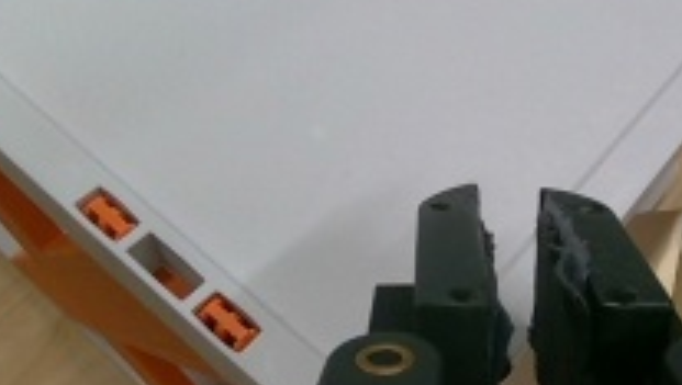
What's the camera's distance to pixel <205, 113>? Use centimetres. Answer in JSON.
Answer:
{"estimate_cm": 12.9}
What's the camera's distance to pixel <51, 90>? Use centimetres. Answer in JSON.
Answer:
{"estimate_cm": 13.1}
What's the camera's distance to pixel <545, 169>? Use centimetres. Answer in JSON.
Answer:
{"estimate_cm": 11.0}
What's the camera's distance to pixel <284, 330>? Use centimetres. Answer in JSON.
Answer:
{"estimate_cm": 10.7}
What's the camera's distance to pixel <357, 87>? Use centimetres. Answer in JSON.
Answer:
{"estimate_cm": 12.0}
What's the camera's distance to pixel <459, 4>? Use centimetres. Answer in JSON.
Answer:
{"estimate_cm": 13.7}
